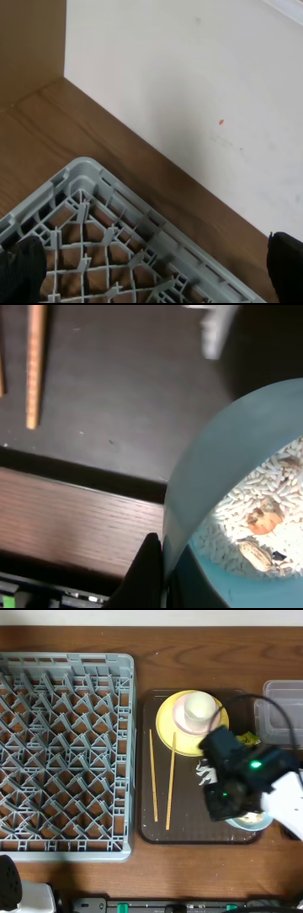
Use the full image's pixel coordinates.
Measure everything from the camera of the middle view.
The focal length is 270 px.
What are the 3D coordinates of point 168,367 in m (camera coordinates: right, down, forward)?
(0.012, -0.061, 0.188)

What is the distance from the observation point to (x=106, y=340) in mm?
185

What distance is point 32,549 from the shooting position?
278 mm

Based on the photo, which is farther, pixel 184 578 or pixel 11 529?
pixel 11 529

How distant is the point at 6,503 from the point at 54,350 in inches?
5.92

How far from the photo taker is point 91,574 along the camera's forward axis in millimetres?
283

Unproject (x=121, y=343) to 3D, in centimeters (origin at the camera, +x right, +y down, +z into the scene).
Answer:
(-2.0, -7.6, 18.4)

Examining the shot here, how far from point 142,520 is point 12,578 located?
0.477 feet

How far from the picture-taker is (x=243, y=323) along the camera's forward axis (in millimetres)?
171

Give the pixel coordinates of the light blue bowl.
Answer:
[230, 449]

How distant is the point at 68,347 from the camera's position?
189 mm

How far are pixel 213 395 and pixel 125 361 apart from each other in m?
0.065

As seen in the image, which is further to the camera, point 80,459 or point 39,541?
point 39,541

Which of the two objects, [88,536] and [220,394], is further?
[88,536]

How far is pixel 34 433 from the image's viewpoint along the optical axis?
0.722 ft

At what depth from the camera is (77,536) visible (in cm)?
26.5

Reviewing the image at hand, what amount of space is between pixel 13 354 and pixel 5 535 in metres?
0.176

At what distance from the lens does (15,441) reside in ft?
0.737
